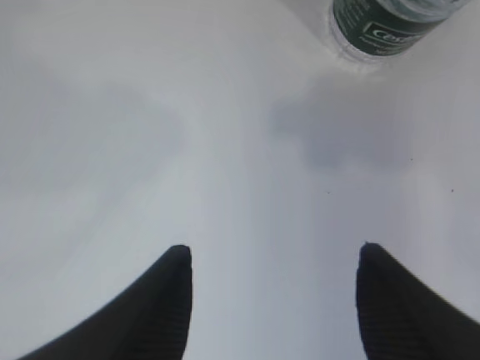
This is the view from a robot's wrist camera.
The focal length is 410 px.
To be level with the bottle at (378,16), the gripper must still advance 5 inches.
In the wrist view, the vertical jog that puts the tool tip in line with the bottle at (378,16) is 3 inches up.
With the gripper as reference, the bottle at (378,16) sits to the right.
